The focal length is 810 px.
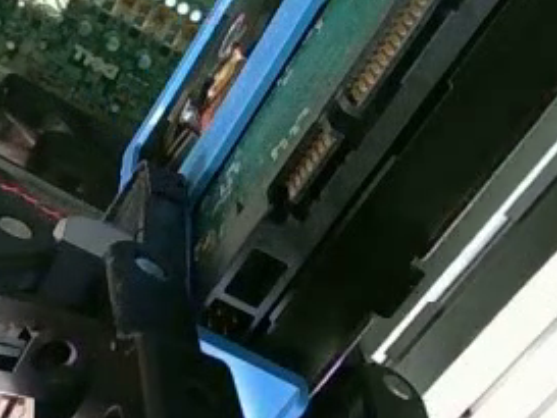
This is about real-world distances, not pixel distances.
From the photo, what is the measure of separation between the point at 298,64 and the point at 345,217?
3.2 centimetres

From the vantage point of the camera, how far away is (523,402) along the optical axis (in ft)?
1.882

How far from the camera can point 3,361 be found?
0.107 meters

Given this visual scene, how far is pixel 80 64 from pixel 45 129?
8.2 centimetres

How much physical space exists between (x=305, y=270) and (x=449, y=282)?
8.45 inches

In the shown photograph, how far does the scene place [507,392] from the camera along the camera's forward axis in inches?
22.43

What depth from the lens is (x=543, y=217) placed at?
0.316 metres

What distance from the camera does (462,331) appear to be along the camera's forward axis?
13.18 inches

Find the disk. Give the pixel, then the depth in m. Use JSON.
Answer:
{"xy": [345, 39], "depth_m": 0.129}

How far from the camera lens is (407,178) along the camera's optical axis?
123 millimetres

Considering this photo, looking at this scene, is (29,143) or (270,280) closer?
(270,280)

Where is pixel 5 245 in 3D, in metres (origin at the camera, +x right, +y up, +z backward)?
(-0.036, -0.005, -0.104)

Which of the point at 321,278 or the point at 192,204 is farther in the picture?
the point at 192,204

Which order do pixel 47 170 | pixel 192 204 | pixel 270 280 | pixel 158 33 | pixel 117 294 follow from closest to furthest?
pixel 117 294 < pixel 270 280 < pixel 192 204 < pixel 47 170 < pixel 158 33

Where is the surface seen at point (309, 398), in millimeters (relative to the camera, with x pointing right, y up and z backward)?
(5, -31, -130)

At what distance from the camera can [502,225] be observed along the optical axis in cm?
32.3

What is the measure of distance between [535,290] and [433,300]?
0.226 meters

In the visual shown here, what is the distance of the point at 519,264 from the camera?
12.74 inches
